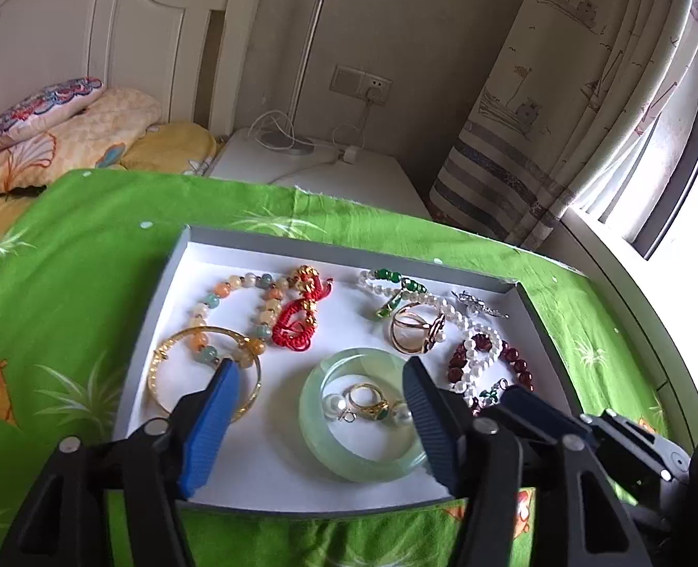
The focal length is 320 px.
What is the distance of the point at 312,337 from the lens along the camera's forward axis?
198 millimetres

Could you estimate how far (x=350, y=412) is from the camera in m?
0.167

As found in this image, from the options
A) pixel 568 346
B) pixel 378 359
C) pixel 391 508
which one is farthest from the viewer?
pixel 568 346

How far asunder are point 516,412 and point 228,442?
0.142 m

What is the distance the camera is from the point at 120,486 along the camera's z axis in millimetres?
59

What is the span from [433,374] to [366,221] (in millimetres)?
171

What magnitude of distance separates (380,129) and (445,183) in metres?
0.316

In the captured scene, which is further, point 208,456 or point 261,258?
point 261,258

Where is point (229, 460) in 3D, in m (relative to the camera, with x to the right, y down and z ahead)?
(-0.055, 0.085, 0.128)

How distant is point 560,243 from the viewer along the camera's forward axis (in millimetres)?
552

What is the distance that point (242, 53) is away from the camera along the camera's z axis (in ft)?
2.185

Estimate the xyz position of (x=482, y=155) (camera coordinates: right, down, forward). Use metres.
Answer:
(0.325, -0.304, 0.678)

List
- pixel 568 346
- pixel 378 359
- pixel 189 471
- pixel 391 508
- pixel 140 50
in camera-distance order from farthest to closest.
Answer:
1. pixel 140 50
2. pixel 568 346
3. pixel 378 359
4. pixel 391 508
5. pixel 189 471

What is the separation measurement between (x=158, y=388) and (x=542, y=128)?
844 millimetres

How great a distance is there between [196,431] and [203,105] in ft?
3.165

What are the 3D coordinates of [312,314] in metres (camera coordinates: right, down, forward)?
(-0.023, 0.020, 0.202)

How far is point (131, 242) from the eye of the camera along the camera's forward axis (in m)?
0.205

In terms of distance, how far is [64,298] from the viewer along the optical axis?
151 millimetres

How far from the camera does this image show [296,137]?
2.792 ft

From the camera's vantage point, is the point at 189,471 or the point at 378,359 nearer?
the point at 189,471

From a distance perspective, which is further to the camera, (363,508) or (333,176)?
(333,176)

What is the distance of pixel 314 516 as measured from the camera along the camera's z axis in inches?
4.02

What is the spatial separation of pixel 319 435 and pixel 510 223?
2.311ft
